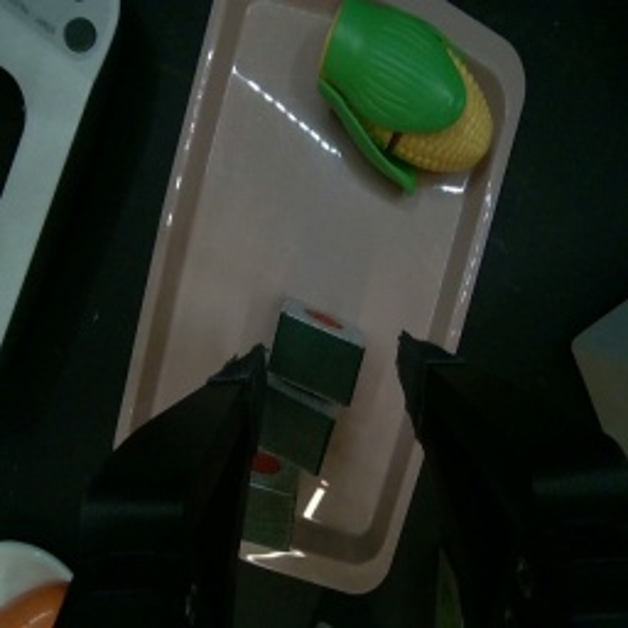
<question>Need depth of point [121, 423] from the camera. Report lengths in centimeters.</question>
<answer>About 19.2cm from the camera.</answer>
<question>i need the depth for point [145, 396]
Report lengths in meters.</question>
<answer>0.194m.</answer>
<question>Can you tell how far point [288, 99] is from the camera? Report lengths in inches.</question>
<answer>7.4in, roughly.</answer>
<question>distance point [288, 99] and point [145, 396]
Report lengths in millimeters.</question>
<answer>It's about 132mm.</answer>
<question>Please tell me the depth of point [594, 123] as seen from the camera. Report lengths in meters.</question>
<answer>I'd say 0.186m.</answer>
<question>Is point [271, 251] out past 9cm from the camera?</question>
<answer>yep</answer>
